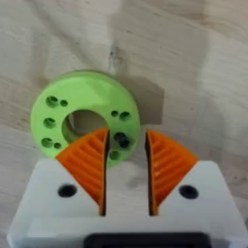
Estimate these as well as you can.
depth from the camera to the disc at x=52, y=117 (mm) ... 199
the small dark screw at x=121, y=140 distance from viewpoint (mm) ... 220
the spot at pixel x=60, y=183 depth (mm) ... 117
